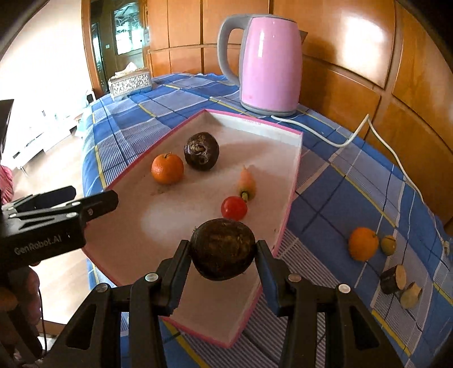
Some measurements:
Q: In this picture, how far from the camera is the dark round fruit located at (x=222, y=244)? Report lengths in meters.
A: Roughly 0.103 m
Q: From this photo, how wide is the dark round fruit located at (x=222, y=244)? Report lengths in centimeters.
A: Roughly 4.2 cm
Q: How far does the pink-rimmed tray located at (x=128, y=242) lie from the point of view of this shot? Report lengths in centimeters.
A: Roughly 16.1 cm
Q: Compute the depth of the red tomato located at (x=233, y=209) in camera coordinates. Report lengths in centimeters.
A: Roughly 16.5 cm
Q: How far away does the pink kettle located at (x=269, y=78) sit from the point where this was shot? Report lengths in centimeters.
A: Roughly 28.9 cm
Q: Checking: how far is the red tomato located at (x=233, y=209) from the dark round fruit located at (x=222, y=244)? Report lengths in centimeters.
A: Roughly 6.6 cm
